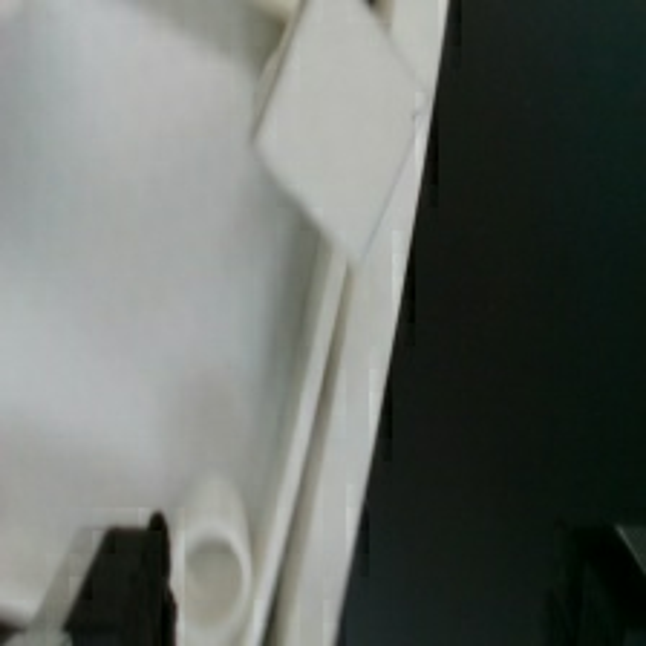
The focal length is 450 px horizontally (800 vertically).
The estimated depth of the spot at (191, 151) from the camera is 19 centimetres.
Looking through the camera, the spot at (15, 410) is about 18 centimetres away.
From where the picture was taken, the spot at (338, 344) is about 18 centimetres away.
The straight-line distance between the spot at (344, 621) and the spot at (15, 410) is 16 centimetres.
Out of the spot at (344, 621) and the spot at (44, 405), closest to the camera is the spot at (44, 405).
